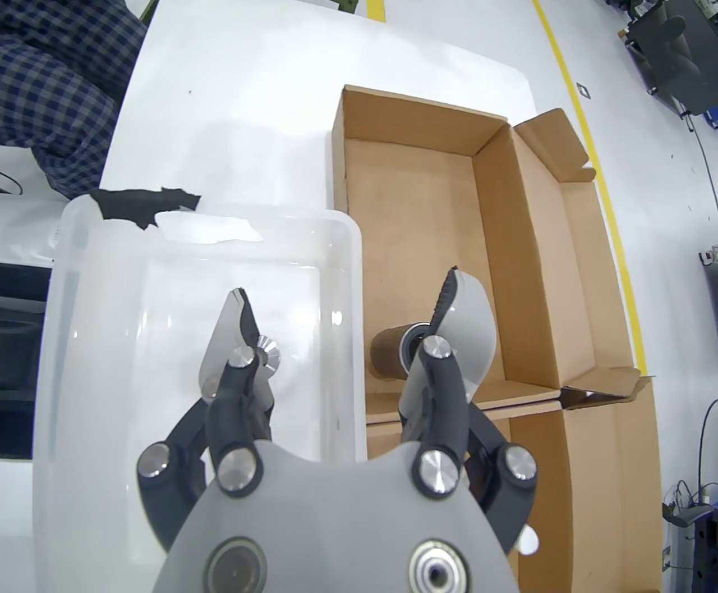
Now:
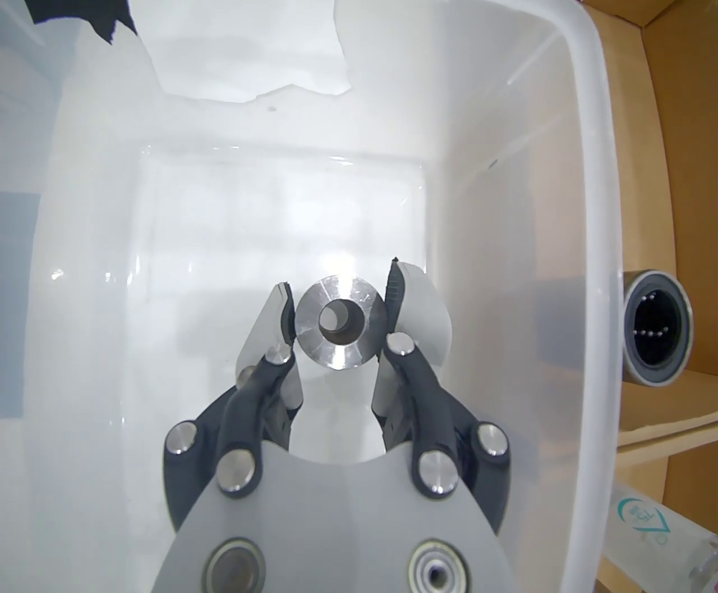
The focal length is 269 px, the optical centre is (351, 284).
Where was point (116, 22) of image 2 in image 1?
[149, 224]
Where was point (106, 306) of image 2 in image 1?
[122, 354]
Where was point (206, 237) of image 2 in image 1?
[185, 311]
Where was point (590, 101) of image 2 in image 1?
[355, 259]
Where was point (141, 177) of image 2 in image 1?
[146, 277]
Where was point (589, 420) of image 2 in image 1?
[354, 392]
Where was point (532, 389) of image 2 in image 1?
[344, 383]
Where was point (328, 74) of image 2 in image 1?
[252, 236]
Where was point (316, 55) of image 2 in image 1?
[244, 231]
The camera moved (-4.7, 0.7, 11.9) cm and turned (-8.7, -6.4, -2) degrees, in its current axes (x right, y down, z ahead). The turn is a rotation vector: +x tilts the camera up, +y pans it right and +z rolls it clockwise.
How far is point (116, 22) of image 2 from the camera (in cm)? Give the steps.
In image 1: (149, 224)
Lens distortion: too large to triangulate
Depth by eye ≈ 7.7 cm
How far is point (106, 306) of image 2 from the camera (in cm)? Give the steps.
In image 1: (122, 354)
Lens distortion: too large to triangulate
Depth by eye ≈ 13.4 cm
